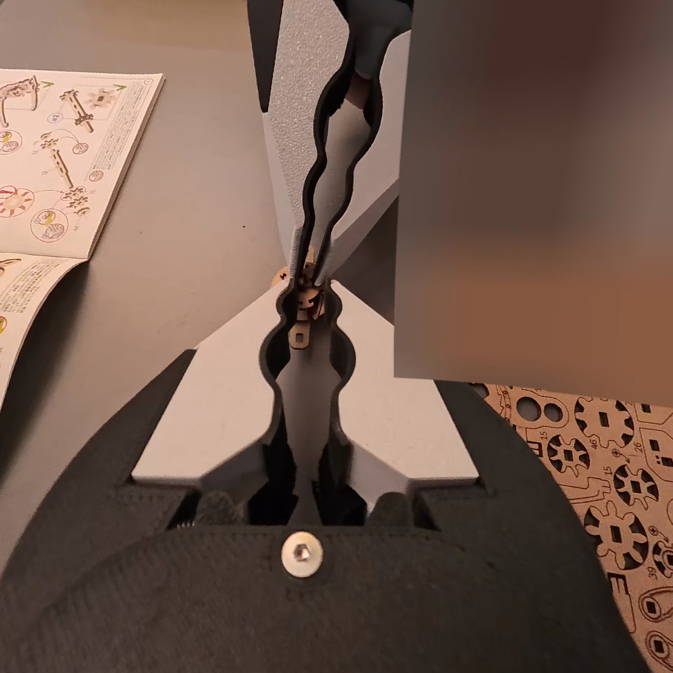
### Give the depth of the surface at <540, 428> relative to the camera. Give it in centimetres. Roughly is fine. Say it as you would aloud.
Fifteen centimetres.

### Depth reading at the surface at <151, 22>? Give it in centimetres. Roughly is fine. Say it as you would aloud.
Twenty-five centimetres.

### Which is further into the scene, the surface at <236, 295> or the surface at <163, 28>?
The surface at <163, 28>.

### Would the surface at <72, 246> be farther from the viewpoint than the surface at <208, 107>? Yes or no?
No.

### What's the camera's distance to the surface at <333, 71>? Give it in centimetres. Roughly is fine. Say it as you would aloud.
Twelve centimetres.

### Distance of the surface at <333, 71> relative to the surface at <163, 28>? Give it in centimetres. Roughly is fine. Say it as you would aloud.
Twenty-four centimetres.

